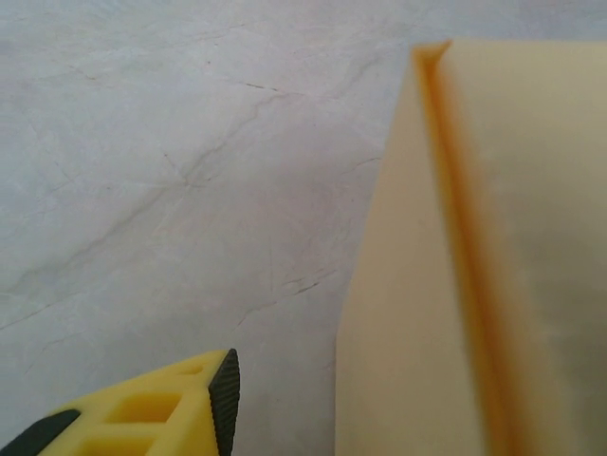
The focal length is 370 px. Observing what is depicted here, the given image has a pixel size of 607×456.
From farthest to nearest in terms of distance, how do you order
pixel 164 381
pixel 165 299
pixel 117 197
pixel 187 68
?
1. pixel 187 68
2. pixel 117 197
3. pixel 165 299
4. pixel 164 381

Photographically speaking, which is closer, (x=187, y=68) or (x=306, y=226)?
(x=306, y=226)

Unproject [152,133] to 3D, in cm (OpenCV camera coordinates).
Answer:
(-7.0, -4.6, 17.9)

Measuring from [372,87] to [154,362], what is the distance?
159 millimetres

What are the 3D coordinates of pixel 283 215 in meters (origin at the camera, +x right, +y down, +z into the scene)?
(-0.006, -0.006, 0.151)

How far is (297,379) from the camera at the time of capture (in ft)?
0.389

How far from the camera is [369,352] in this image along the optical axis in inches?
3.28

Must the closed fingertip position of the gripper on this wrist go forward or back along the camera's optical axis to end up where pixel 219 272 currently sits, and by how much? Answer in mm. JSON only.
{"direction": "forward", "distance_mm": 46}

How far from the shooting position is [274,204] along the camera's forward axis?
15.4 cm

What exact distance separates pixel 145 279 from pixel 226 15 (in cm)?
17.7

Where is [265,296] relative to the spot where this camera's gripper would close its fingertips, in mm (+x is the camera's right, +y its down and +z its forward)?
(-13, -11, 41)

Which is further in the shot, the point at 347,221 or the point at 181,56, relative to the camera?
the point at 181,56

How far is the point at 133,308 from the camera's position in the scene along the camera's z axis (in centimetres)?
13.3

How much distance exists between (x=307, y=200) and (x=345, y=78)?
81 mm

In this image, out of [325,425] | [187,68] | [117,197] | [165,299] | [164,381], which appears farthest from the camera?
[187,68]

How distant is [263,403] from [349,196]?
8.5 centimetres

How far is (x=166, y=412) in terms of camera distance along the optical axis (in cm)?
7.0

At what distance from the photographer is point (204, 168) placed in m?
0.166

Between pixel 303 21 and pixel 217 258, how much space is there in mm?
162

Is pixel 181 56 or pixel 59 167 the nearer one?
pixel 59 167

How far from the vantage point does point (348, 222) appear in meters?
0.148

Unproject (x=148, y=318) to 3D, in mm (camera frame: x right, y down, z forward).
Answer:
(-53, 31, 131)

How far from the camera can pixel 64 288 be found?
138 millimetres

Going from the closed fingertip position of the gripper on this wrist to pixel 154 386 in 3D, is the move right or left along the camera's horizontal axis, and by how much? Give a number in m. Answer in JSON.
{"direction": "left", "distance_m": 0.028}

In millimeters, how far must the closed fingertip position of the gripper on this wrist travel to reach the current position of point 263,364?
32

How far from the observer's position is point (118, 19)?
0.763ft
